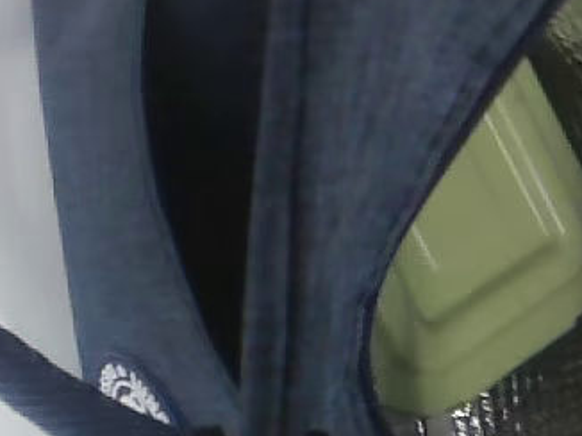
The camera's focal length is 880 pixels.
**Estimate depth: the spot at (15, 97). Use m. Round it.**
Around 0.25 m.

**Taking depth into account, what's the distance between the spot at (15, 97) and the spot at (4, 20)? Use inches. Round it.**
Just about 1 in.

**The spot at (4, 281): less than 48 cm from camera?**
yep

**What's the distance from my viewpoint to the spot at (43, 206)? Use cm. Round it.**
I'd say 24 cm.

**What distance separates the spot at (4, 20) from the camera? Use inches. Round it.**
10 in.

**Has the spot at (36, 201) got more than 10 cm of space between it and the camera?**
yep

